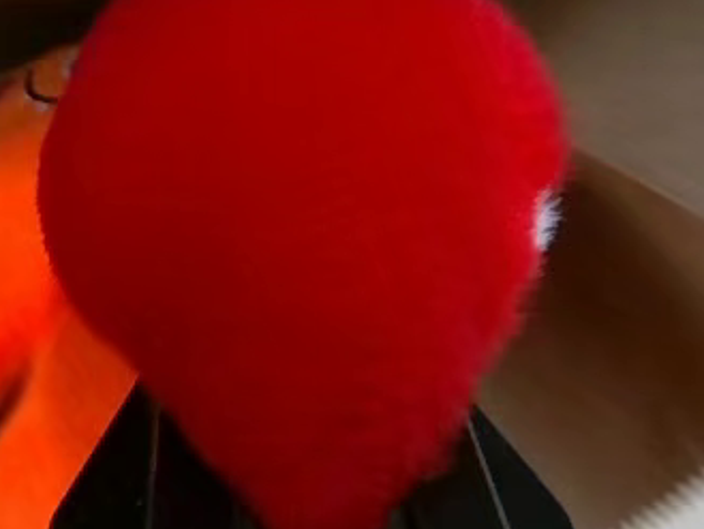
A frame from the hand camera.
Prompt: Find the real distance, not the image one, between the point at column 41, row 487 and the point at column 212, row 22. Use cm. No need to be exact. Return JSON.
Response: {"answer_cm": 7}

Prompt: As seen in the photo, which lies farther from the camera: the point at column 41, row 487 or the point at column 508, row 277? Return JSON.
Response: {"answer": "point at column 41, row 487"}

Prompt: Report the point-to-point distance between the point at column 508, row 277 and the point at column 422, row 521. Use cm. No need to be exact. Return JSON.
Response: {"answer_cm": 2}

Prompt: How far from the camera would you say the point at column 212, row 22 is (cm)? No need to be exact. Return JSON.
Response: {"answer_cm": 8}

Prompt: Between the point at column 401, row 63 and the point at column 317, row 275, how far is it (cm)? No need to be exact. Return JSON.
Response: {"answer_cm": 2}

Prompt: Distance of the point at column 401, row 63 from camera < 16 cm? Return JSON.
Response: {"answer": true}

